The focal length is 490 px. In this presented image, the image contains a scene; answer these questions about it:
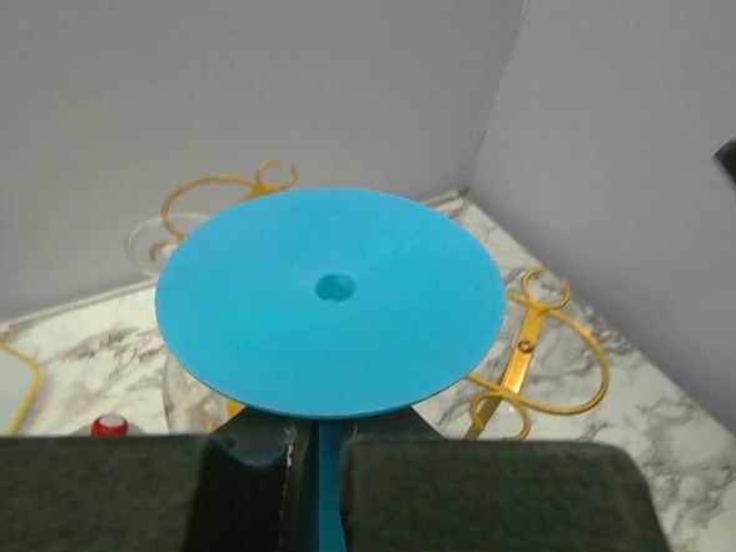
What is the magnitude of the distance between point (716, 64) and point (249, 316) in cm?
72.8

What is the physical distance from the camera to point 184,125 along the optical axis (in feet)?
2.036

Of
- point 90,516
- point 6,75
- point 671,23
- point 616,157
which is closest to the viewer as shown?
point 90,516

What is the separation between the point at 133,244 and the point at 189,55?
0.926 ft

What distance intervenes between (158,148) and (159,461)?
2.180 ft

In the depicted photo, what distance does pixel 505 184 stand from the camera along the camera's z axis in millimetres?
970

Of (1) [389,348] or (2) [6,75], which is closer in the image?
(1) [389,348]

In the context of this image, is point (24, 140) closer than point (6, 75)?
No

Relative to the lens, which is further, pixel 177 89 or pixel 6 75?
pixel 177 89

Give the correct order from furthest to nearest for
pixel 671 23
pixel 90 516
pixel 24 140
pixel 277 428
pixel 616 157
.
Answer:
pixel 616 157, pixel 671 23, pixel 24 140, pixel 277 428, pixel 90 516

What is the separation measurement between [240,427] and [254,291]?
0.031 meters

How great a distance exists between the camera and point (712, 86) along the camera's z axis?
615 millimetres

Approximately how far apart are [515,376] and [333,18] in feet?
1.750

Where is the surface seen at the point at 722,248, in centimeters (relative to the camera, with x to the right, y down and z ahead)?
(47.9, -3.7, 66.1)

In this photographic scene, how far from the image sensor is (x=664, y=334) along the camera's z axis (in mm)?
772

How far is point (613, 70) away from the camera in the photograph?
71.3 centimetres

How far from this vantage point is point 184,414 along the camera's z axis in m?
0.420

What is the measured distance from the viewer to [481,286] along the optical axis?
0.350 ft

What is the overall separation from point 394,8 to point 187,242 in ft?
2.190

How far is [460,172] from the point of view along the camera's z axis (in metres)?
1.012

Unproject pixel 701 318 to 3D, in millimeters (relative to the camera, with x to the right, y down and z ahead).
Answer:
(488, 62, 714)

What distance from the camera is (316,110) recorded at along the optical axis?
71.6 cm

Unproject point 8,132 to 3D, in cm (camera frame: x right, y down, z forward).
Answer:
(-38.5, -15.4, 51.9)
